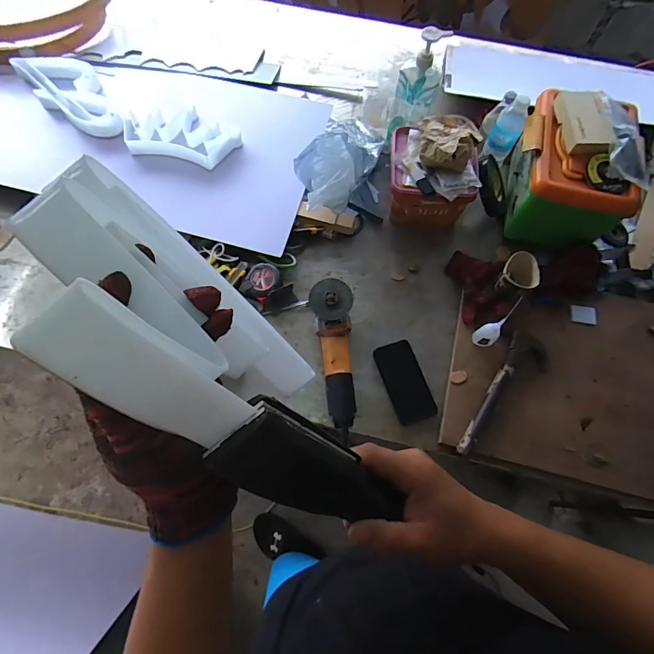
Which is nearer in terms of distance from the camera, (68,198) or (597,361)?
(68,198)

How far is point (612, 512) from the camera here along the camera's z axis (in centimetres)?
139.0

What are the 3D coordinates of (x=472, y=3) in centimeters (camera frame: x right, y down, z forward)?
(58.4, -130.2, 159.3)

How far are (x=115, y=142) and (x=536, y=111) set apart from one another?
954 mm

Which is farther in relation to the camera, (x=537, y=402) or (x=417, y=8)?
(x=417, y=8)

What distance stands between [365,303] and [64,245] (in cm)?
69.4

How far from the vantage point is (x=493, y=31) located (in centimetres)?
164.2

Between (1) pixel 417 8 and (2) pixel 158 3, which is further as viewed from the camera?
(1) pixel 417 8

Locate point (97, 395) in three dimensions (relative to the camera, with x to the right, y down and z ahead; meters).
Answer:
(-0.110, 0.033, 0.190)

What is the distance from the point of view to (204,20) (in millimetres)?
1193

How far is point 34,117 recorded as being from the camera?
0.980 metres

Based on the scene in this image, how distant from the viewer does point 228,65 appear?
1103mm

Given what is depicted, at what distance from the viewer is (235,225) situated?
0.902 meters

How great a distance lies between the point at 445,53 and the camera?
3.696 ft

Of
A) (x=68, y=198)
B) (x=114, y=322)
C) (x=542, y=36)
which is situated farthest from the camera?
(x=542, y=36)

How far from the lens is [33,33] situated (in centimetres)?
104.5

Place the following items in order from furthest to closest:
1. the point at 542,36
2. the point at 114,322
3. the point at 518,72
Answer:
1. the point at 542,36
2. the point at 518,72
3. the point at 114,322

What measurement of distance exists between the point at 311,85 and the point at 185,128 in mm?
402

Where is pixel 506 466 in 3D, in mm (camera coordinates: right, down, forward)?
(352, 275, 774)

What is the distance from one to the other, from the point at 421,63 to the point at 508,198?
1.182 feet

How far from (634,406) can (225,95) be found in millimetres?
1169

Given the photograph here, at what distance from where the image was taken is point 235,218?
0.905 meters

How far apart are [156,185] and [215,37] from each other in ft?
1.961
